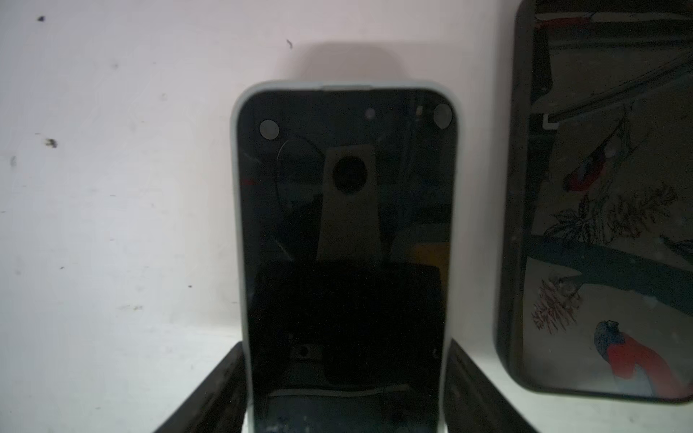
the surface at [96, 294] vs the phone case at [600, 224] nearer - the phone case at [600, 224]
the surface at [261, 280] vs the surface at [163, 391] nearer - the surface at [261, 280]
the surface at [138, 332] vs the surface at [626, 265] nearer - the surface at [626, 265]
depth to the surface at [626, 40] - 0.09 m
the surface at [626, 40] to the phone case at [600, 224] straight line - 0.06 m
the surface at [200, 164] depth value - 0.11 m
